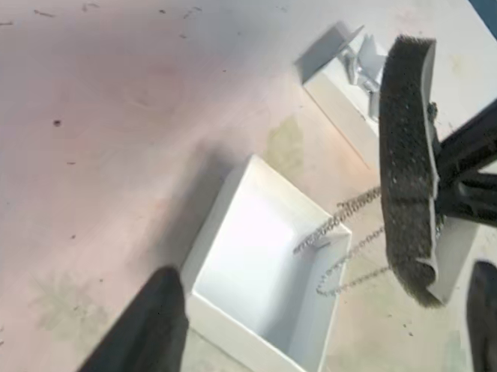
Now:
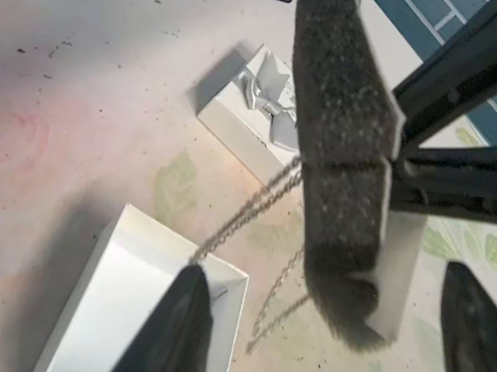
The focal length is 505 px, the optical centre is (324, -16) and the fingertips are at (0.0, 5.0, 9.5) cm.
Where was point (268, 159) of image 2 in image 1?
[365, 132]
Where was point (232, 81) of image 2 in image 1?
[336, 57]
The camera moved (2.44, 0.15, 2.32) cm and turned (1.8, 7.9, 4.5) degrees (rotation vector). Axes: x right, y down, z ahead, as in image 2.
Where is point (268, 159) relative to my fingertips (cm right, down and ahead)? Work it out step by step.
In image 1: (365, 132)
Lens distortion: small
Without the rotation = (365, 132) rotated by (-1.8, -7.9, -4.5) degrees = (308, 148)
Disparity in x = 308 - 268 = 40 px
Pixels from centre = 308 - 324 = -16 px
Depth = (focal length * move right - pixels from centre * move ahead) / disparity = (505 * 2.44 - (-16) * 2.32) / 40 = (1232.2 - (-37.12)) / 40 = 1269.32 / 40 = 31.7 cm
Right of the camera: about -3.5 cm
Down from the camera: about 10.3 cm
From the fingertips = (right, down, depth) - fingertips = (-3.5, 10.3, 31.7) - (0.0, 5.0, 9.5) = (-3.5, 5.3, 22.2) cm
If I closed now, would that point be between the fingertips? no
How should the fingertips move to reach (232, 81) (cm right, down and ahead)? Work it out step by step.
In image 1: (336, 57)
Lens distortion: small
Without the rotation = (336, 57) rotated by (-1.8, -7.9, -4.5) degrees = (272, 75)
Disparity in x = 272 - 232 = 40 px
Pixels from centre = 272 - 324 = -52 px
Depth = (focal length * move right - pixels from centre * move ahead) / disparity = (505 * 2.44 - (-52) * 2.32) / 40 = (1232.2 - (-120.64)) / 40 = 1352.84 / 40 = 33.8 cm
Right of the camera: about -6.1 cm
Down from the camera: about 6.1 cm
From the fingertips = (right, down, depth) - fingertips = (-6.1, 6.1, 33.8) - (0.0, 5.0, 9.5) = (-6.1, 1.1, 24.3) cm
If I closed now, would that point be between the fingertips? no
